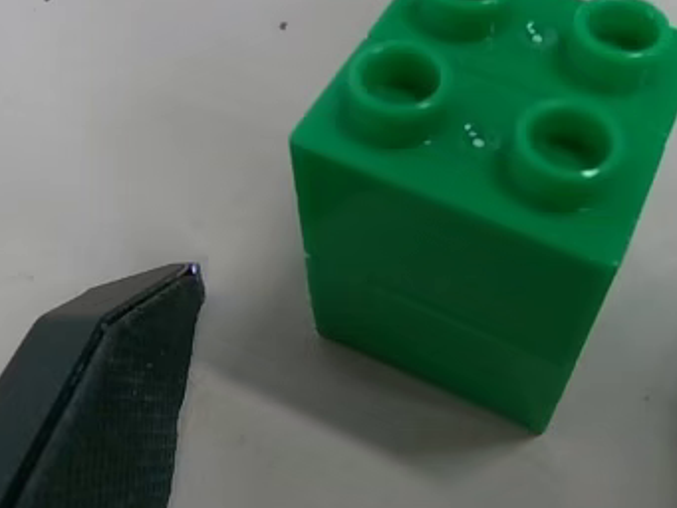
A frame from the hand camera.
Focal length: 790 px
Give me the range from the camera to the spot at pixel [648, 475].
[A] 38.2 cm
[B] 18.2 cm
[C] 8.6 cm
[C] 8.6 cm
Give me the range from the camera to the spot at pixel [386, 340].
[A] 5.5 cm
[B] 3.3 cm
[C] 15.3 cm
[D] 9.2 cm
[D] 9.2 cm
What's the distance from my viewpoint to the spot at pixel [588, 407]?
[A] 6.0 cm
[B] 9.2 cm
[B] 9.2 cm
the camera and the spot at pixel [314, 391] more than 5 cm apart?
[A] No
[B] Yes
[B] Yes
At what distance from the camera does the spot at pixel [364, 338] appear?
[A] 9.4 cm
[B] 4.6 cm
[A] 9.4 cm
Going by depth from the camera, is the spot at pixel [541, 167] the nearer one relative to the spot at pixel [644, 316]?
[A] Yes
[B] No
[A] Yes
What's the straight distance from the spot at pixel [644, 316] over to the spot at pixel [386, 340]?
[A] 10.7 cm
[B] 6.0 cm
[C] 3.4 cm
[C] 3.4 cm
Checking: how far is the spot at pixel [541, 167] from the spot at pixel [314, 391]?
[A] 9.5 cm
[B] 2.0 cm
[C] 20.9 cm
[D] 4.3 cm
[D] 4.3 cm
